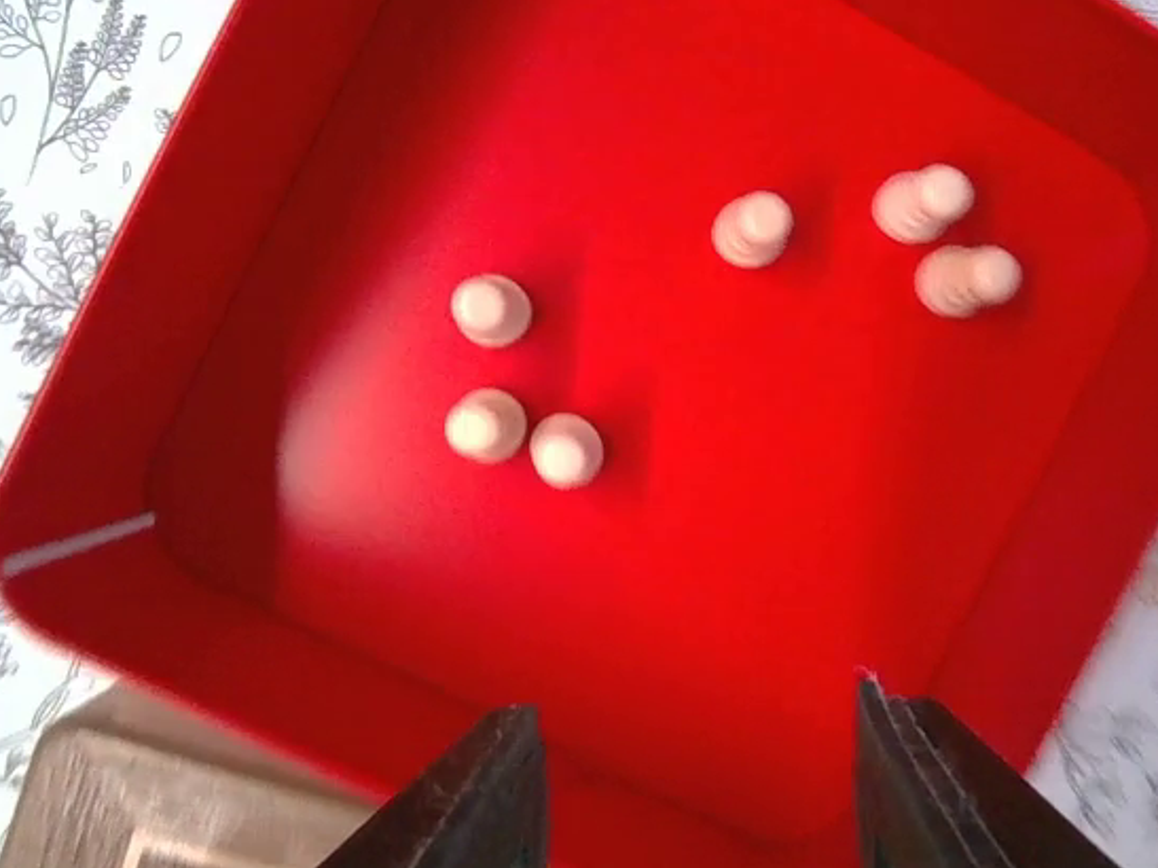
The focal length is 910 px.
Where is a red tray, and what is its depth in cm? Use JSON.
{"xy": [502, 89], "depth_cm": 20.2}
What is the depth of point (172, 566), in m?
0.20
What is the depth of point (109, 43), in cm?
19.7
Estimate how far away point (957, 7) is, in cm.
18.4
